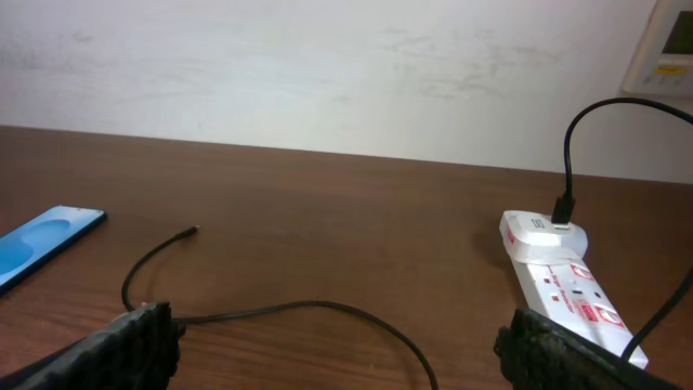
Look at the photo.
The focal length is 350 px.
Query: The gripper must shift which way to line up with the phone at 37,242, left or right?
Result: Pretty sure it's left.
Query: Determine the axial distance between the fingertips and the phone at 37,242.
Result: Close to 24.6 cm.
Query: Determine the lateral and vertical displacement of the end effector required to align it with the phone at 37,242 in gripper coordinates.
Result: The gripper should go 33.2 cm left and 13.2 cm down.
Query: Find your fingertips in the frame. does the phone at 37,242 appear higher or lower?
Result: The phone at 37,242 is higher in the frame.
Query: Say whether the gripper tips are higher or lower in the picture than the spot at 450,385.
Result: In the picture, the gripper tips appear higher than the spot at 450,385.
